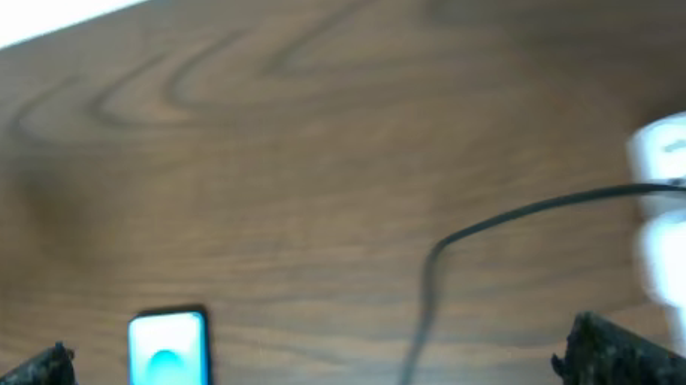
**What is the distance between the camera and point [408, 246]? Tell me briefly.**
Estimated at 13.8 inches.

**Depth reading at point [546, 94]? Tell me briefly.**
Close to 13.5 inches.

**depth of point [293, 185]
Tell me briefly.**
Looks like 15.2 inches.

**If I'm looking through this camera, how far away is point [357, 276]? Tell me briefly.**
Point [357, 276] sits about 14.1 inches away.

